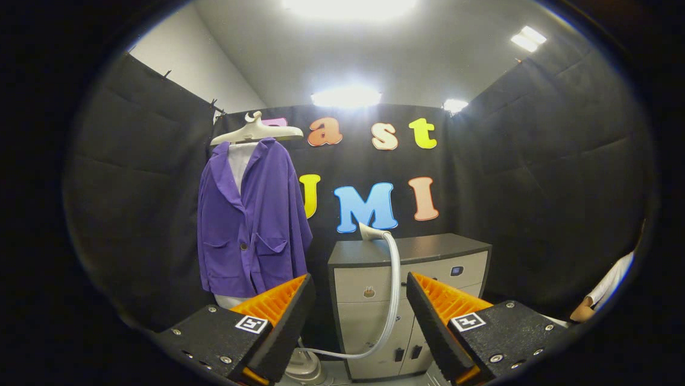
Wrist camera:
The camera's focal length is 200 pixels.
Tell me the distance from the viewpoint to the surface at <379, 88>.
Answer: 106.9 in
If you measured from the camera, would the surface at <358, 89> or the grey cabinet at <364, 321> be closer?
Answer: the grey cabinet at <364, 321>
is the purple jacket at <251, 220> closer than 10 in to the camera
Reply YES or NO.
Answer: NO
Please estimate how far the grey cabinet at <364, 321> lies from the purple jacket at <251, 220>.
Answer: 19.5 in
Report the depth value at the surface at <263, 117>.
Answer: 50.5 in
Report the depth value at the surface at <310, 196>.
Answer: 46.6 in
